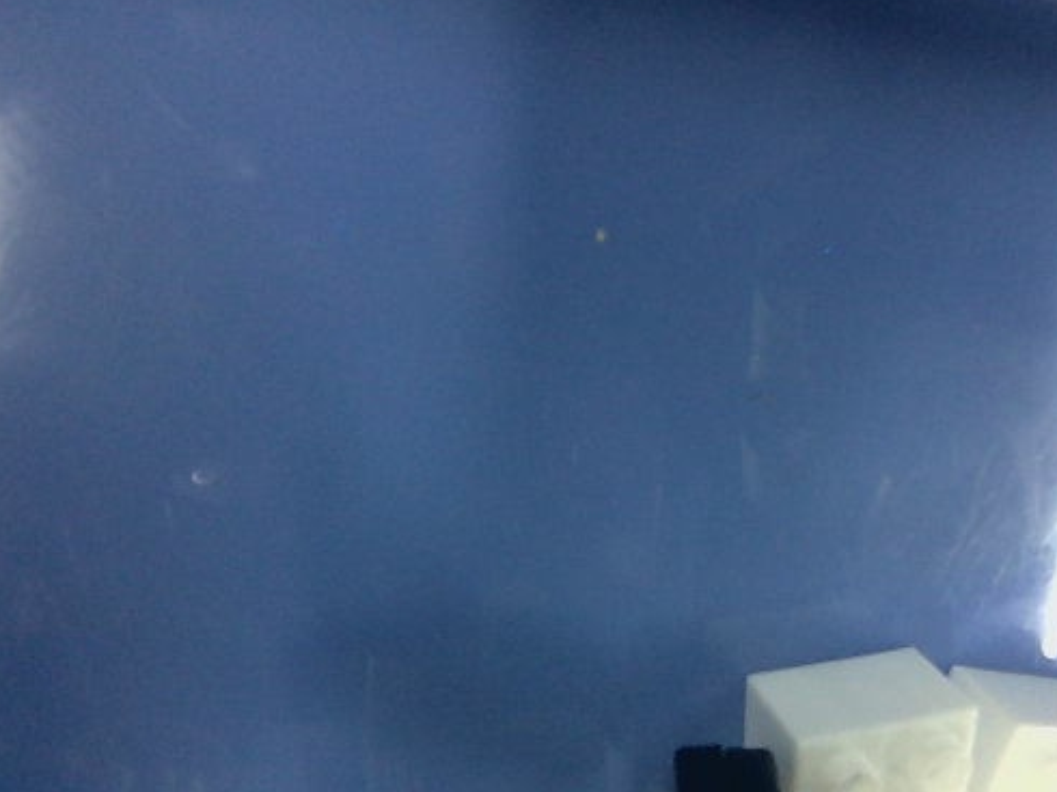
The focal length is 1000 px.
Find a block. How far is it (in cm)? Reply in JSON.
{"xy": [866, 734], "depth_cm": 15.2}
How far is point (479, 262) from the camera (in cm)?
13.0
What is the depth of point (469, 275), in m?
0.13
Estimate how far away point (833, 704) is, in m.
0.16
